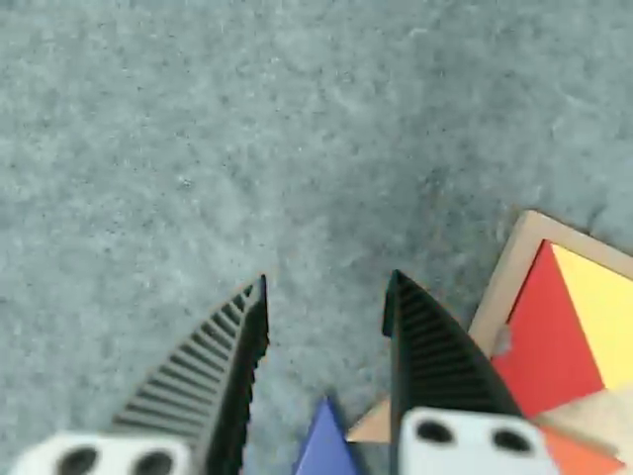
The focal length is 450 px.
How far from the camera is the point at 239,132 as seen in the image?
19.7 cm

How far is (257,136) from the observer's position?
0.646ft

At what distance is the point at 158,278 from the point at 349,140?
10.4 cm

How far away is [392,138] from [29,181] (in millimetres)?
163

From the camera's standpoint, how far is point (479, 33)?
7.83 inches

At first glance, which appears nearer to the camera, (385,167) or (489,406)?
(489,406)

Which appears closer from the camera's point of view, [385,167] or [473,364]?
[473,364]

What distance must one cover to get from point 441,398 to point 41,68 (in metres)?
0.22

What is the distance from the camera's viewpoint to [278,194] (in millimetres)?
196

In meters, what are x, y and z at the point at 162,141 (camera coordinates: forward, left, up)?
(0.198, 0.068, 0.045)

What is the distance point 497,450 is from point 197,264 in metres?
0.15

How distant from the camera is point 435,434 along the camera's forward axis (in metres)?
0.08

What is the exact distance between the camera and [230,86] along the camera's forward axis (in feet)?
0.65

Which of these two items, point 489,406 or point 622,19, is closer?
point 489,406

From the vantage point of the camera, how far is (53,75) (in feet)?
0.66

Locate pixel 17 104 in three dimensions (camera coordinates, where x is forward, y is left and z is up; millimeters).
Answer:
(201, 134, 62)

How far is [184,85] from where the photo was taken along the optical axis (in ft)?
0.65

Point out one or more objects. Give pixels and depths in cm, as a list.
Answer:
- tray [514,268]: 19.0 cm
